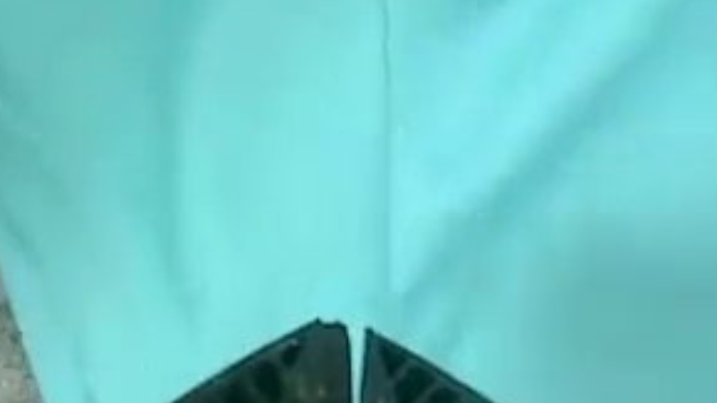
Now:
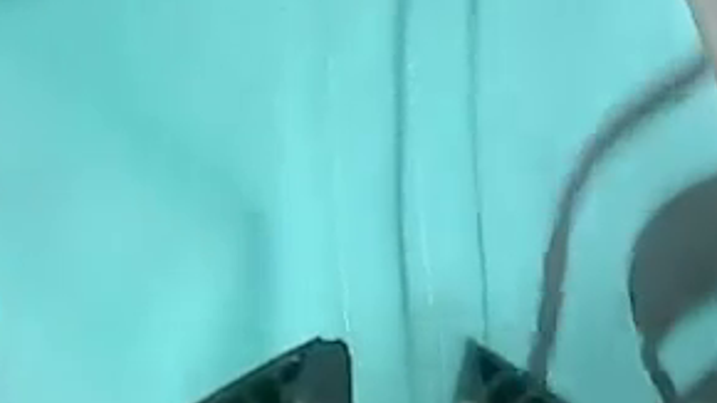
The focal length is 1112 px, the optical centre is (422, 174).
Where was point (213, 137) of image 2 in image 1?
out of view
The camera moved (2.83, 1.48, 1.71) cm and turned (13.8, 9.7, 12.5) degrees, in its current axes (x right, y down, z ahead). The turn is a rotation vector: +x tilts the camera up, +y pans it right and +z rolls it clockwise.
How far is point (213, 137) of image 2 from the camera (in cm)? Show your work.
Match in image 1: out of view, so can't triangulate
Depth by eye: about 15.9 cm
